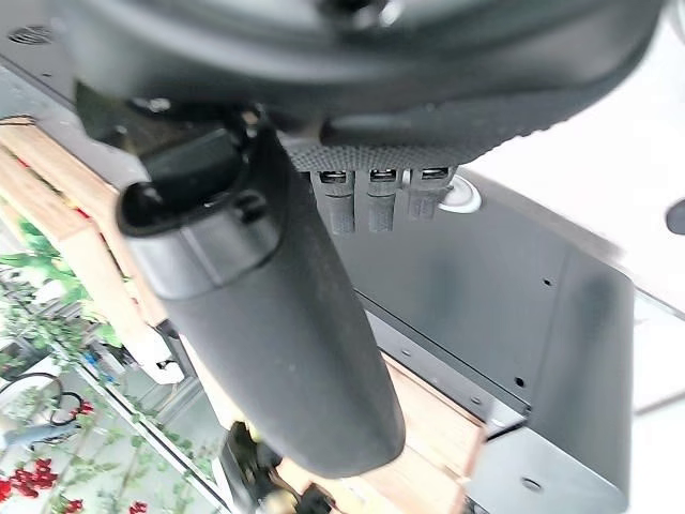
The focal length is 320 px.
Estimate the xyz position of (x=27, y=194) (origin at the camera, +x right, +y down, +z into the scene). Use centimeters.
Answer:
(-58.4, -13.4, 59.6)

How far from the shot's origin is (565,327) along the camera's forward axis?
439 millimetres

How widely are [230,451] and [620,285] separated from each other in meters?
0.64

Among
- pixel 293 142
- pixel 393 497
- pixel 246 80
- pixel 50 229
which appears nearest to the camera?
pixel 246 80

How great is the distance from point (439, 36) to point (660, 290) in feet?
2.36

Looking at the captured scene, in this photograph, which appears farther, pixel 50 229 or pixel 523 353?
pixel 50 229

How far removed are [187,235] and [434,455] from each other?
0.41 meters

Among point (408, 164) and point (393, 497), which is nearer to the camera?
point (408, 164)

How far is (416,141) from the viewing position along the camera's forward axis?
0.216ft

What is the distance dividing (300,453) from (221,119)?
0.250 ft

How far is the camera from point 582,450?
0.34 meters

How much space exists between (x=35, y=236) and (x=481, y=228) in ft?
2.61

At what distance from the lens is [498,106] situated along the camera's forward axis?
0.173 feet

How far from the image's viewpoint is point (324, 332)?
69 mm

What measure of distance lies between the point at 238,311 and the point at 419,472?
38.4 centimetres

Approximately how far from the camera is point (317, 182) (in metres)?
0.14

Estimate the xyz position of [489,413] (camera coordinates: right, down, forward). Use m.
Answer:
(0.173, 0.171, 0.370)

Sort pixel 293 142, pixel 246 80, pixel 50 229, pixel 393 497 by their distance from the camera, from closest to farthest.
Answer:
pixel 246 80, pixel 293 142, pixel 393 497, pixel 50 229

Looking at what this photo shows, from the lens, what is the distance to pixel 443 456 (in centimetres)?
36.7

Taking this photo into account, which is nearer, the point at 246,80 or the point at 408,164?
the point at 246,80

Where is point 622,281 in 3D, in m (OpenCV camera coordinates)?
(0.470, 0.025, 0.530)

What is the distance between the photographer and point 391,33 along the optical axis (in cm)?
4.1

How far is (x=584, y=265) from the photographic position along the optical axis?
53.3 centimetres
